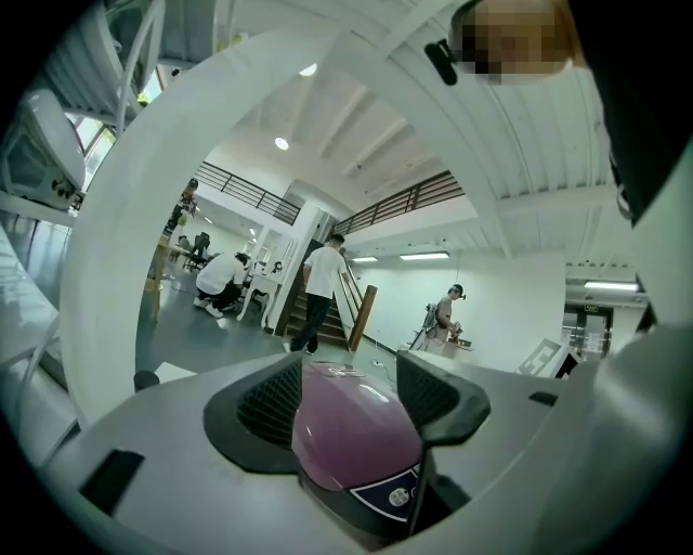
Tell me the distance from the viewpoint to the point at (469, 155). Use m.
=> 1.18 m.
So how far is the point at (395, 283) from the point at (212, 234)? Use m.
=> 7.06 m.
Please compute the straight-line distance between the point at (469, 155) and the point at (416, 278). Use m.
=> 2.98 m.
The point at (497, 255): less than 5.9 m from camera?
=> Yes.
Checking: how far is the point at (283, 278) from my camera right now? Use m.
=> 2.51 m.
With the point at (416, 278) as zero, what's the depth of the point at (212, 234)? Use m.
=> 1.46 m.
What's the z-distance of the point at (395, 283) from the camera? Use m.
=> 4.33 m.
